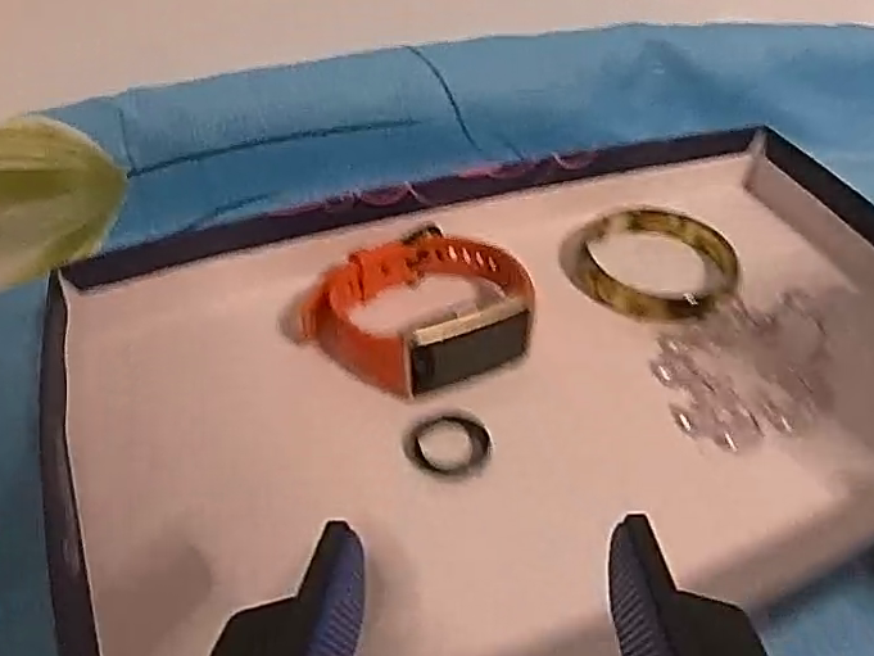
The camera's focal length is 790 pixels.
**What distance is the orange watch seen at column 487, row 338 from the camera at in cm? Roughly is fine.**
24 centimetres

**Check whether the width of the orange watch seen at column 487, row 338 is under 5.1 centimetres.**
No

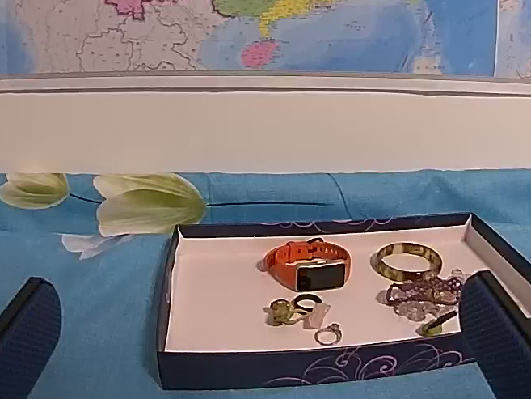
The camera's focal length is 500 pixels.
**What distance is the orange smartwatch seen at column 314, row 265 from the camera at in cm? Roughly is fine.**
39 centimetres

**Check whether the width of the orange smartwatch seen at column 314, row 265 is under 4 centimetres.**
No

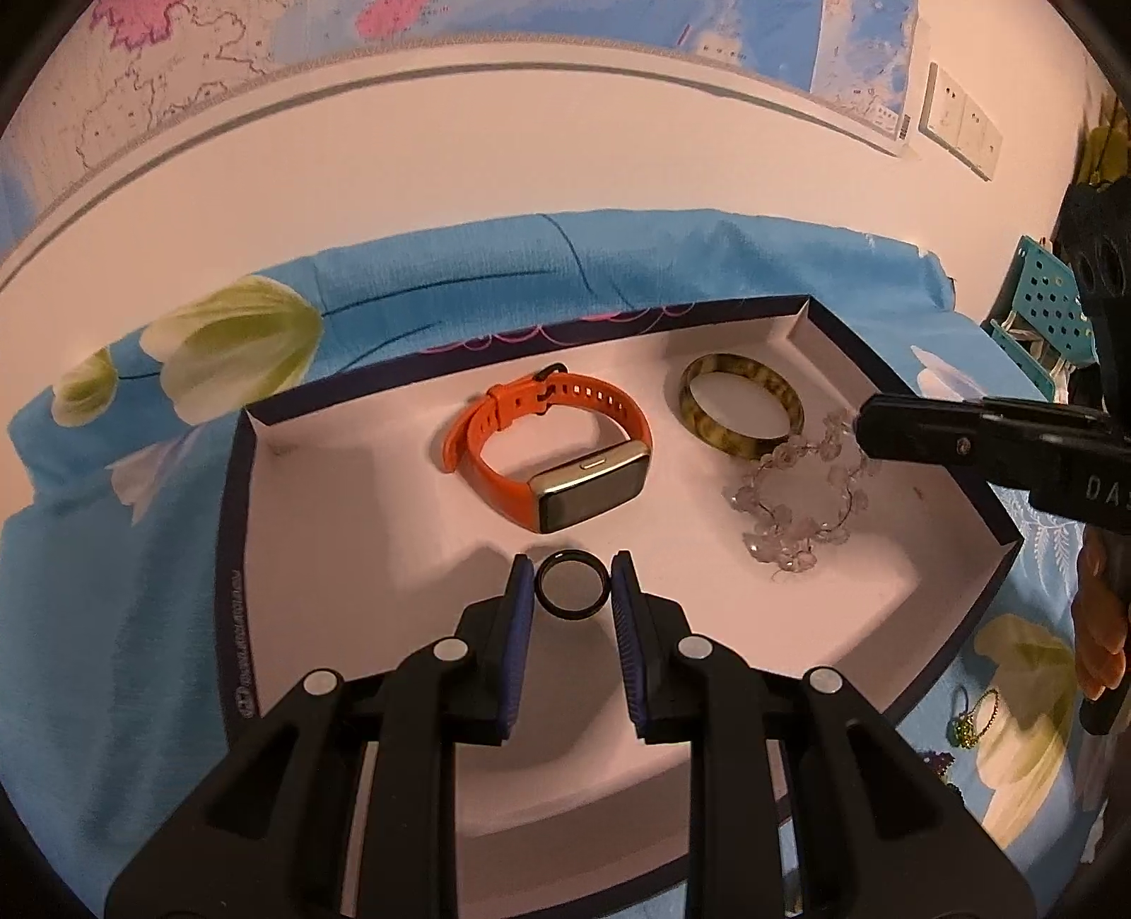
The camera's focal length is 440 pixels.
**What distance is the orange watch seen at column 587, row 486 from the camera at in cm? Roughly is fine.**
14 centimetres

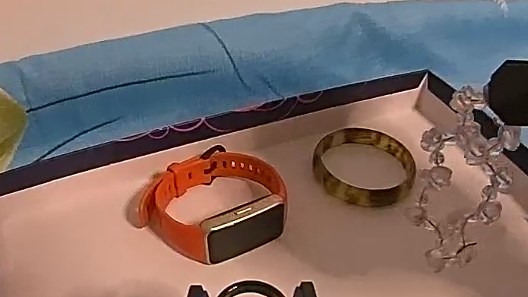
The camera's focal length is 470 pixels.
**What distance is the tray seen at column 73, row 285 from the camera at in cm? Roughly is fine.**
21 centimetres

